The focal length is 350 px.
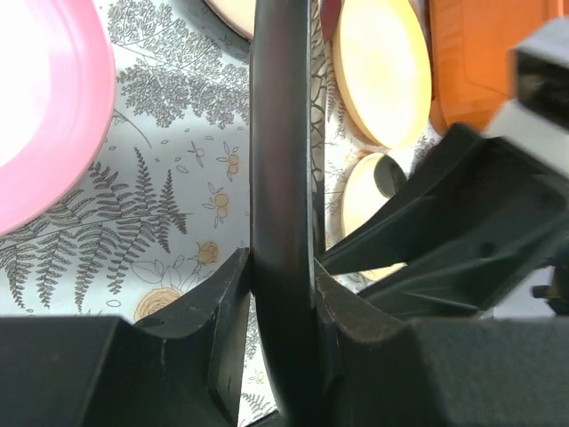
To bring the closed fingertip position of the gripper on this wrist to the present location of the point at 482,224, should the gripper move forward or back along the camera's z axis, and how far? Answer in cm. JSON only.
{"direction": "forward", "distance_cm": 2.5}

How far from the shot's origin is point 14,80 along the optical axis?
0.195 meters

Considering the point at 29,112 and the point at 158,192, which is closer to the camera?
the point at 29,112

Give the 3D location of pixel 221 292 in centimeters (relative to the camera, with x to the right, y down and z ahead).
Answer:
(-1.5, 2.1, 9.6)

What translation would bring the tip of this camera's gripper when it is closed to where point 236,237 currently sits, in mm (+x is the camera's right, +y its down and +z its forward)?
(-33, -1, 147)

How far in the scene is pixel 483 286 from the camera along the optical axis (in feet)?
0.617

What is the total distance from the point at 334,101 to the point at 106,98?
0.250 metres

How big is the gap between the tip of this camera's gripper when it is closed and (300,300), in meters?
0.042

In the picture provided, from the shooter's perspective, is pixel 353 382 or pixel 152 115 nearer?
pixel 353 382

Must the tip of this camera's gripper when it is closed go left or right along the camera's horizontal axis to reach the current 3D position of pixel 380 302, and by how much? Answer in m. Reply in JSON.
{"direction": "right", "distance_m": 0.055}

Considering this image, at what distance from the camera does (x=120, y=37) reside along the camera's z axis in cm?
23.3

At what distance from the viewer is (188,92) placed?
0.266 m

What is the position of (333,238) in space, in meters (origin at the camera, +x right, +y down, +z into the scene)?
(0.061, 0.024, 0.381)

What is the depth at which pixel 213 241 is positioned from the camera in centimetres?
28.1

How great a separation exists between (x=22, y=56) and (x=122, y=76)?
0.055 metres

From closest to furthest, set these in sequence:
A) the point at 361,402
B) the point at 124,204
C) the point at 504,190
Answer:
the point at 361,402
the point at 504,190
the point at 124,204

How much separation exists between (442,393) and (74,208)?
233 millimetres

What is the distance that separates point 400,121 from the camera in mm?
456

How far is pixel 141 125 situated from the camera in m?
0.243

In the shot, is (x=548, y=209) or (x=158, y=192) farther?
(x=158, y=192)

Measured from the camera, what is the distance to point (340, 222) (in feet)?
1.274

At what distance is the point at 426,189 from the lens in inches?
7.90

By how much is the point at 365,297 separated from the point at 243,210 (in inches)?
5.92

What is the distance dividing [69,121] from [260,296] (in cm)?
17.1

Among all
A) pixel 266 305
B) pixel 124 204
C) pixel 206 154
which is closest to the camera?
pixel 266 305

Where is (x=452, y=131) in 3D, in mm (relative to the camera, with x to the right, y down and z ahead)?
(102, -50, 201)
